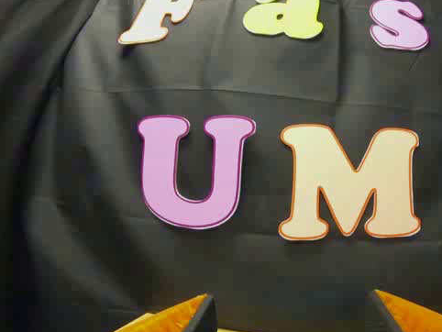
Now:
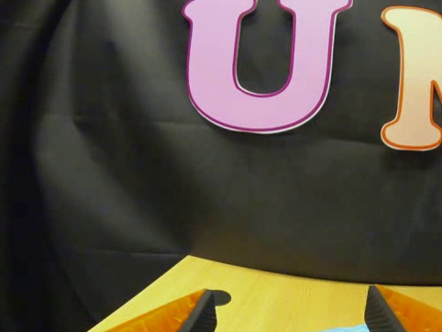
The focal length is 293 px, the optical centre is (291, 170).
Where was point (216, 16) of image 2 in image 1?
[161, 136]
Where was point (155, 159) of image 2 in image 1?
[120, 241]
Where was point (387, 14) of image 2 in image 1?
[285, 133]
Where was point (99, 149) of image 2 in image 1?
[78, 230]
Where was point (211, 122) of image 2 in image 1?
[159, 218]
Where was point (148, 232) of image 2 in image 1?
[115, 293]
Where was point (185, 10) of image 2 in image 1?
[139, 127]
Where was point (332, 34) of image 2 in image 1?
[240, 156]
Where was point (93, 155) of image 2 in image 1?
[73, 233]
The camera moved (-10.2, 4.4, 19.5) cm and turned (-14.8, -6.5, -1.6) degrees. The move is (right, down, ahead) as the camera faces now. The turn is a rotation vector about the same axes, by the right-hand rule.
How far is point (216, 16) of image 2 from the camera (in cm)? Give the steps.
Same point in image 1: (161, 136)
Lens distortion: too large to triangulate
Depth by eye ~ 45.8 cm
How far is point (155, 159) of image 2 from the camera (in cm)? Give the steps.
Same point in image 1: (120, 241)
Lens distortion: too large to triangulate
Depth by eye ~ 52.0 cm
